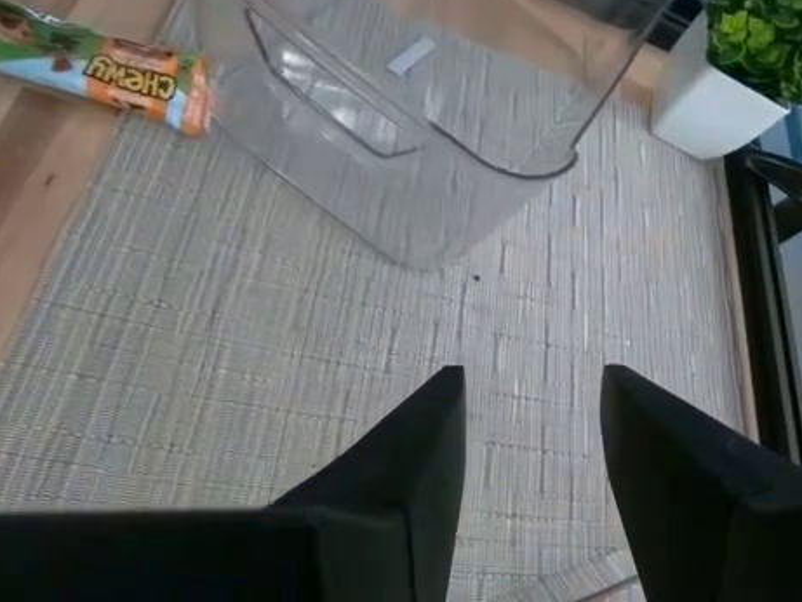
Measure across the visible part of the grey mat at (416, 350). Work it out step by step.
Real size ~ 37.4 cm
Endpoints: (11, 350), (738, 350)
Size in pixels = 738 - 11 = 727 px
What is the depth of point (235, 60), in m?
0.221
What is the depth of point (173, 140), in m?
0.261
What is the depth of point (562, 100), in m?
0.387
